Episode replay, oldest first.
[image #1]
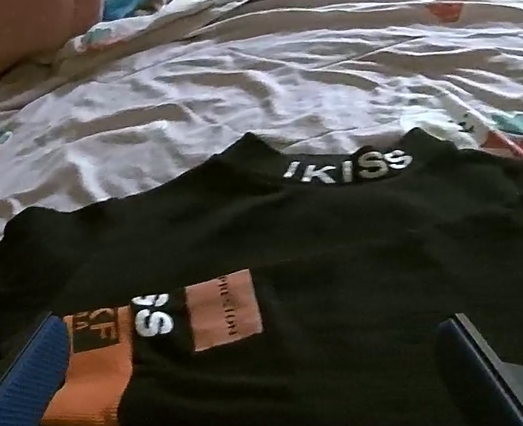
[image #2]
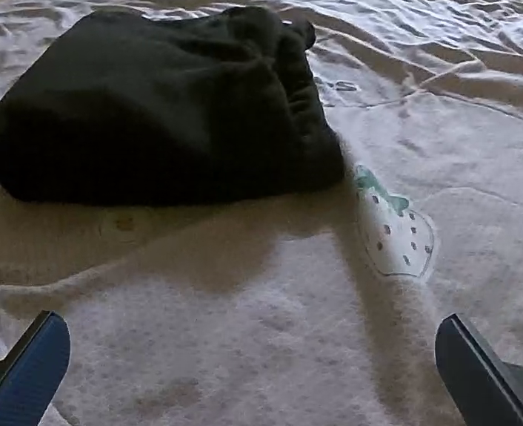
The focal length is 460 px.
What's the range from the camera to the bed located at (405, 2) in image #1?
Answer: That's 479mm.
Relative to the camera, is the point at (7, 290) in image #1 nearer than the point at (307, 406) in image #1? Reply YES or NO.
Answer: NO.
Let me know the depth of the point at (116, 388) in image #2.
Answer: About 156mm.
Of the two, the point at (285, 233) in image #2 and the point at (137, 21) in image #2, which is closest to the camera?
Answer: It looks like the point at (285, 233) in image #2 is nearer.
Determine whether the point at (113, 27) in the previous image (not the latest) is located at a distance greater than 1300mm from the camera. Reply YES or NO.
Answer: NO.
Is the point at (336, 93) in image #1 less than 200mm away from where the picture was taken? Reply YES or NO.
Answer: NO.
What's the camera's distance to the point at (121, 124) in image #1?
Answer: About 442mm.
